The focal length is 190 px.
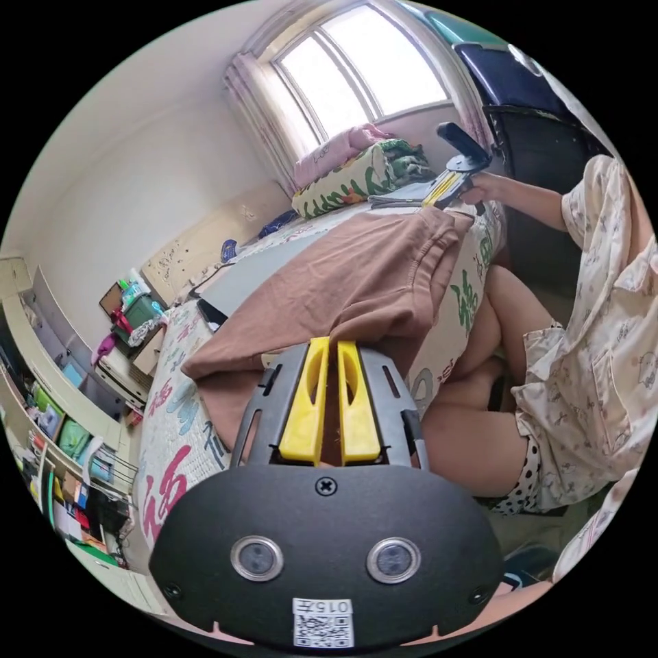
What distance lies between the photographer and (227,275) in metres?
1.00

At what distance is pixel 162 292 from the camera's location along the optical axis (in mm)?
1512

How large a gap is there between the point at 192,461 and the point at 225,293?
24.17 inches

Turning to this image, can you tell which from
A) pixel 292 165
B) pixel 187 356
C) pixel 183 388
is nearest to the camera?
pixel 183 388

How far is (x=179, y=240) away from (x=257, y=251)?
1273 millimetres

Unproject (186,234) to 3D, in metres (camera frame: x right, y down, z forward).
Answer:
(-1.560, -1.097, 1.543)

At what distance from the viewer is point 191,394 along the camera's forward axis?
30.0 cm

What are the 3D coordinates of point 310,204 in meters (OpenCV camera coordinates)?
(-0.160, -0.968, 1.221)

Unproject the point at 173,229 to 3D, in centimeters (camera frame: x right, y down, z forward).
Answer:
(-169.6, -114.1, 143.9)

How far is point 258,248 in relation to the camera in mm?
1321

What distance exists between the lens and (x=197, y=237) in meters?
1.62

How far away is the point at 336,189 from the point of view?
3.212ft

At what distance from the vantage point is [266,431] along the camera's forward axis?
2.60 inches

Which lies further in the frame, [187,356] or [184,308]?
[184,308]

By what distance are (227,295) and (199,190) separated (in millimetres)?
2037

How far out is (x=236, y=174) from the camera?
1634mm

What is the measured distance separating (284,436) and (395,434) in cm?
4.2

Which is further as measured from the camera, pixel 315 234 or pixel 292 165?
pixel 292 165

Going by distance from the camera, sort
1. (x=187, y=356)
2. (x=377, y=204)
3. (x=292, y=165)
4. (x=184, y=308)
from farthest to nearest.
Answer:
(x=292, y=165), (x=184, y=308), (x=377, y=204), (x=187, y=356)

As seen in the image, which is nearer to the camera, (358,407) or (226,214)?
(358,407)

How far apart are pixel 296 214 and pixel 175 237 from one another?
1.35 meters

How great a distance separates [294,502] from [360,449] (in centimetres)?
2.9

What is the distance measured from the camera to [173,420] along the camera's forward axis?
0.868ft
